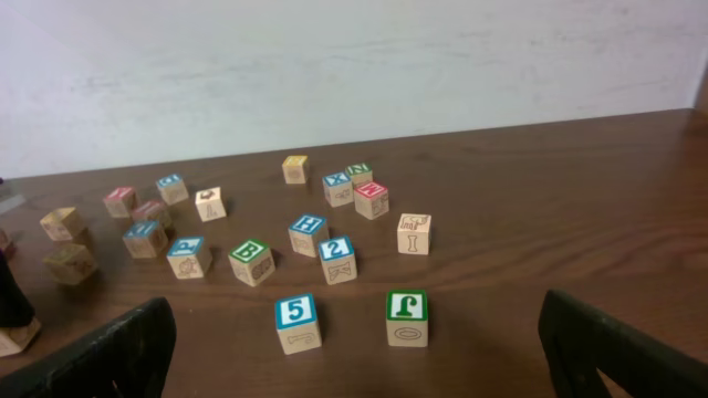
The z-distance from the camera to the surface at (236, 72) is 56 centimeters.
Of the pair the surface at (282, 318) and the surface at (631, 216), the one farther out is the surface at (631, 216).
In this photo, of the surface at (37, 201) and the surface at (439, 196), the one closer to the camera is the surface at (439, 196).
